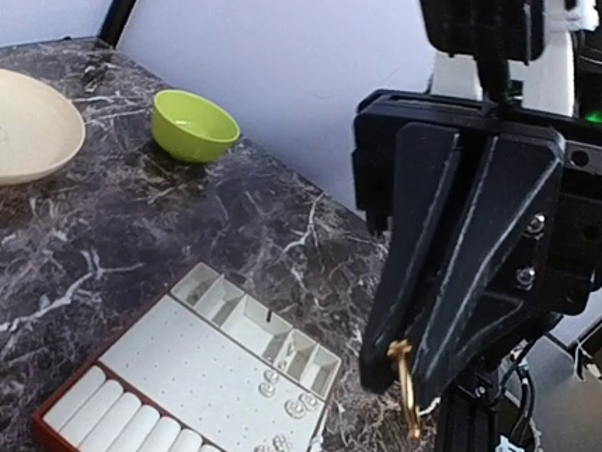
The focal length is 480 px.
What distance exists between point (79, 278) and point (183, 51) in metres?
0.551

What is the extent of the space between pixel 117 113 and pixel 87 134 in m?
0.079

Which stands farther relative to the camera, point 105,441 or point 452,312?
point 105,441

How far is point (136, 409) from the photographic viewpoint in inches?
10.55

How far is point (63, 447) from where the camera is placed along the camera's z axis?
0.225 m

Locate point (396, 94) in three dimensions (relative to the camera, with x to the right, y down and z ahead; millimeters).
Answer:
(35, -49, 172)

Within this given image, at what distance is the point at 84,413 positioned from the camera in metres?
0.247

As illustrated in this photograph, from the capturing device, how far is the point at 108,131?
20.83 inches

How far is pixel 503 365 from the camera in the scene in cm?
56.3

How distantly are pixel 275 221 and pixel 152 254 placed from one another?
18.7cm

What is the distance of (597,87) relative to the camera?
0.219 metres

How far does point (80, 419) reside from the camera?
9.52 inches

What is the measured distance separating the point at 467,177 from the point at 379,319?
2.23 inches

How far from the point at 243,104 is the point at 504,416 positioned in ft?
1.981

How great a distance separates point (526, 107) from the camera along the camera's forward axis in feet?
0.494

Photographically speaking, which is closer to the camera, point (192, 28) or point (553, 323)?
point (553, 323)

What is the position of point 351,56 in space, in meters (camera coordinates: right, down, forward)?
(0.073, -0.255, 0.694)

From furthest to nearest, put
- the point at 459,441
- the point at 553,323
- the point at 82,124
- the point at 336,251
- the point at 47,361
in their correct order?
the point at 336,251
the point at 553,323
the point at 82,124
the point at 459,441
the point at 47,361

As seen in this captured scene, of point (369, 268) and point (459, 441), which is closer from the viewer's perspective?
point (459, 441)

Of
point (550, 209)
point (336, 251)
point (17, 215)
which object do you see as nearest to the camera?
point (550, 209)

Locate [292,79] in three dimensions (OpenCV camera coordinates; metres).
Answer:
(-0.015, -0.230, 0.736)

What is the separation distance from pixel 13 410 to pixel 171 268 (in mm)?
198

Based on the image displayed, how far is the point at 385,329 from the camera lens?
11.2 centimetres
